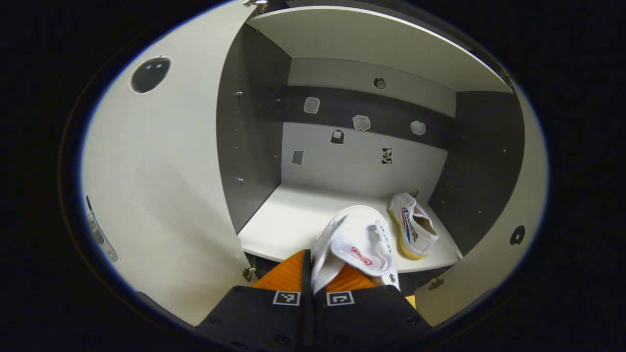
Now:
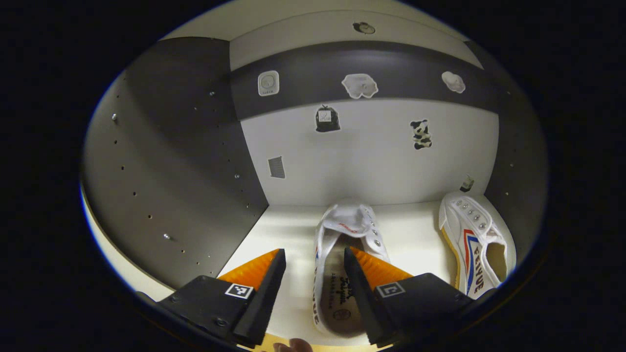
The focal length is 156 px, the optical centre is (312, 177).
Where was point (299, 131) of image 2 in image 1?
[319, 139]
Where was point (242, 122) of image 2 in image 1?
[285, 123]
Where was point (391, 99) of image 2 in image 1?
[376, 133]
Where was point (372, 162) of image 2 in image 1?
[355, 165]
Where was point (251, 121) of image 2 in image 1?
[292, 124]
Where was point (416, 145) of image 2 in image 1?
[383, 161]
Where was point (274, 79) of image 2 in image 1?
[316, 104]
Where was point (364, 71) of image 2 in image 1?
[367, 114]
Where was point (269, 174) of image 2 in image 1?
[290, 160]
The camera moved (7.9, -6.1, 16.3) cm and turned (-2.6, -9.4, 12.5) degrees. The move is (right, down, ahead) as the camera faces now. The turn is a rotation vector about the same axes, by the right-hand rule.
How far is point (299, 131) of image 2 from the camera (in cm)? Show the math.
Same point in image 1: (319, 139)
Lens distortion: too large to triangulate
Depth ≈ 23.5 cm
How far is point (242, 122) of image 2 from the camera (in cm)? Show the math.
Same point in image 1: (285, 123)
Lens distortion: too large to triangulate
Depth ≈ 24.6 cm
